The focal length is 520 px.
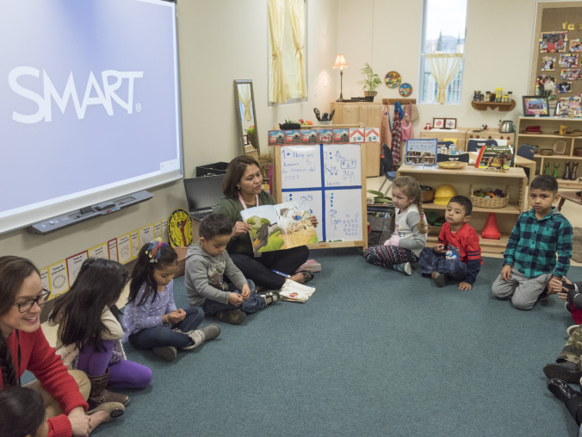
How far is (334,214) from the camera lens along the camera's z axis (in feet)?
15.5

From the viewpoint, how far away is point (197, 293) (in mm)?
3466

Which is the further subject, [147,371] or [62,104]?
[62,104]

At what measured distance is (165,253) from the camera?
2824 mm

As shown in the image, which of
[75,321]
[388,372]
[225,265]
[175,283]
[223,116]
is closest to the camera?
[75,321]

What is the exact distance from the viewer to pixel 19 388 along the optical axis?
1.70 meters

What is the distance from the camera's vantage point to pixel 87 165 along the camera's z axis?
3.62m

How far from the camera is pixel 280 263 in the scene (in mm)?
4130

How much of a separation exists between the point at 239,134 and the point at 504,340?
3.67 meters

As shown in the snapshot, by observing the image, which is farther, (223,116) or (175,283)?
(223,116)

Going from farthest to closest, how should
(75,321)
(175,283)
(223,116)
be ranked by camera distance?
(223,116) → (175,283) → (75,321)

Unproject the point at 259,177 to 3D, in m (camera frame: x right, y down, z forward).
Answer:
(-0.24, -0.31, 3.93)

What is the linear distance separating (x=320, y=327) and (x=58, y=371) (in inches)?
66.3

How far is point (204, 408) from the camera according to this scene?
2.58 m

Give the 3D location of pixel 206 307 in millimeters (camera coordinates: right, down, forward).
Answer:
(-573, 600, 3553)

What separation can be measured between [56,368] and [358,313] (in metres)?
2.04

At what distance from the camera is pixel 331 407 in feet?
8.46

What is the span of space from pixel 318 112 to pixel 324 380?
546 centimetres

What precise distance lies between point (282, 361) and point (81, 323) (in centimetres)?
115

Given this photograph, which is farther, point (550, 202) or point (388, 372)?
point (550, 202)

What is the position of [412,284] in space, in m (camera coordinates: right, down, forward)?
(0.97, 0.53, 4.15)

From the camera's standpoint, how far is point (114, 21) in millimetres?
3808

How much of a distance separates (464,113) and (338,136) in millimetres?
5417
